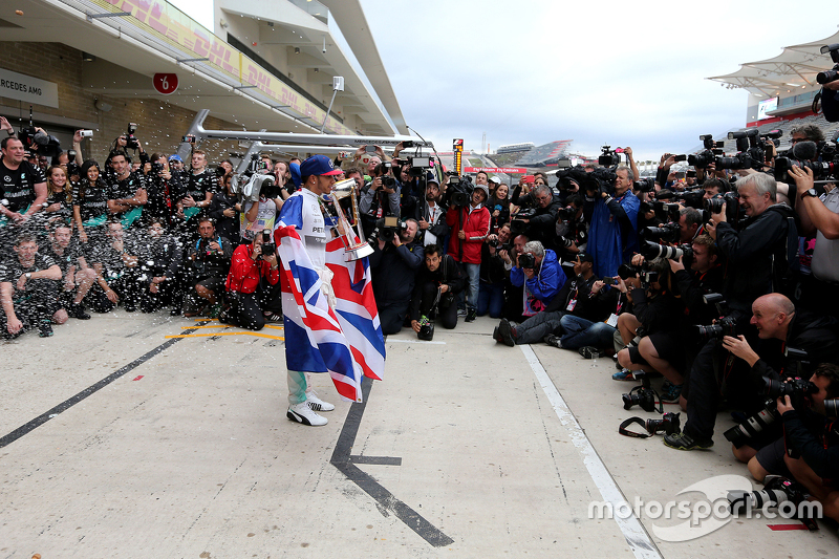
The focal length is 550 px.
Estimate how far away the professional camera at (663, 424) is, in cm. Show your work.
Endpoints: (645, 423), (679, 423)
Actual size ≈ 25.0 cm
Apparent size = 679 − 645 = 34 px
Depth = focal length × actual size ÷ apparent size = 550 × 25.0 ÷ 34 = 404.4 cm
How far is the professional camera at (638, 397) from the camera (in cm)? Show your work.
Endpoints: (622, 398), (654, 398)
Actual size ≈ 26.7 cm
Apparent size = 654 − 622 = 32 px
Depth = focal length × actual size ÷ apparent size = 550 × 26.7 ÷ 32 = 458.9 cm
